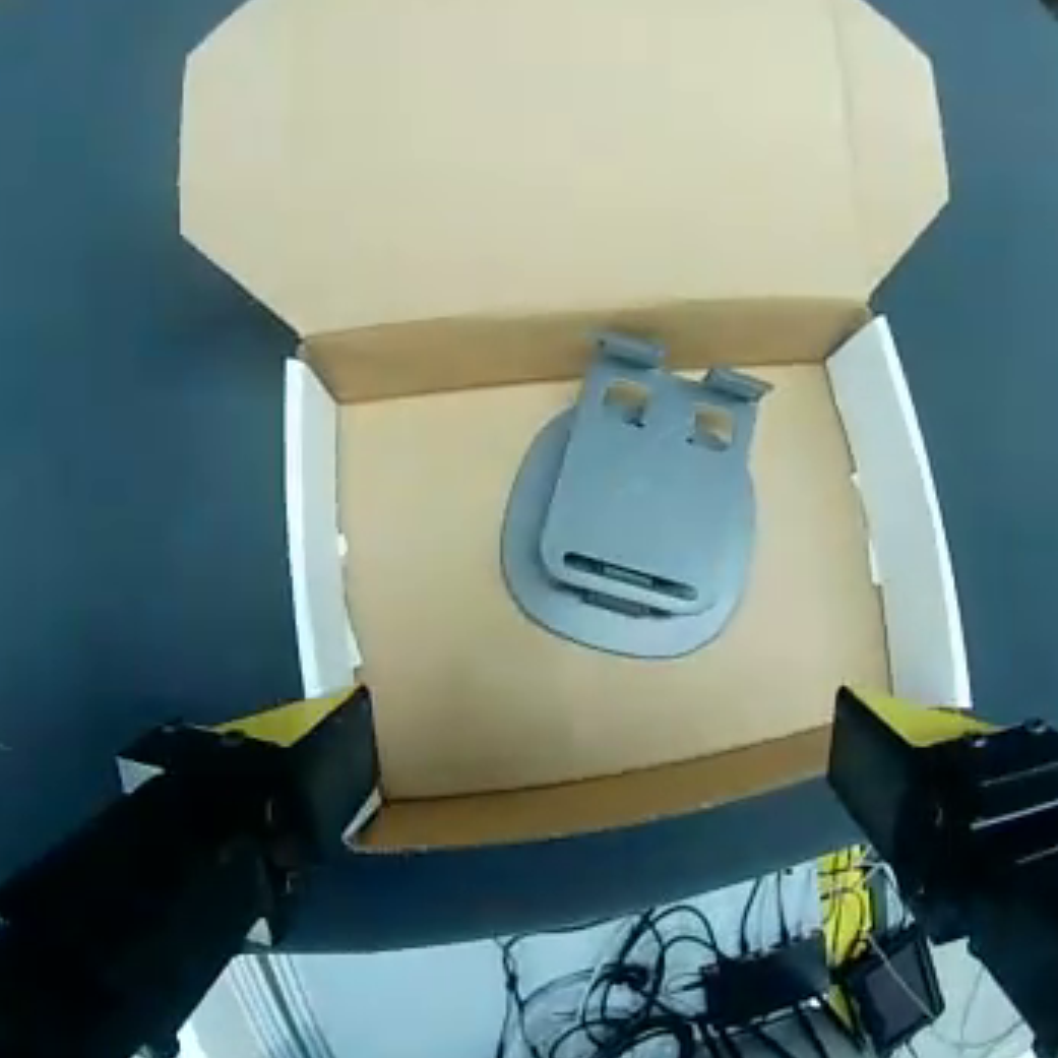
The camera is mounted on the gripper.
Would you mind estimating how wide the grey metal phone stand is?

Close to 82 millimetres.

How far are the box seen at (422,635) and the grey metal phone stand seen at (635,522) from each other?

Around 80 millimetres, point to point.

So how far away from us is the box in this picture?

It's about 203 millimetres away.

